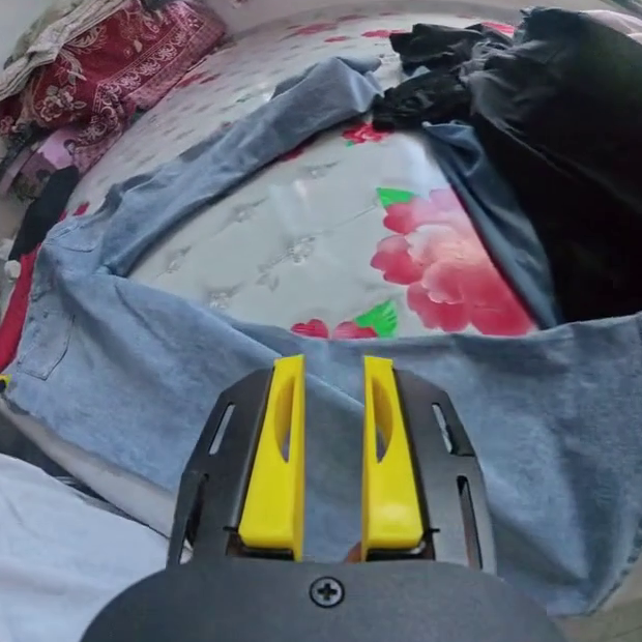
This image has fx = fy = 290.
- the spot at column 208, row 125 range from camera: 57.8 centimeters
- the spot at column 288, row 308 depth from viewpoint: 29.4 centimeters
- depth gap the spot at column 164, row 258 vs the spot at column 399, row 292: 12.0 centimeters
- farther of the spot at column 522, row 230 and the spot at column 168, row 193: the spot at column 168, row 193
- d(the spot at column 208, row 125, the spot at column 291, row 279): 54.7 centimeters
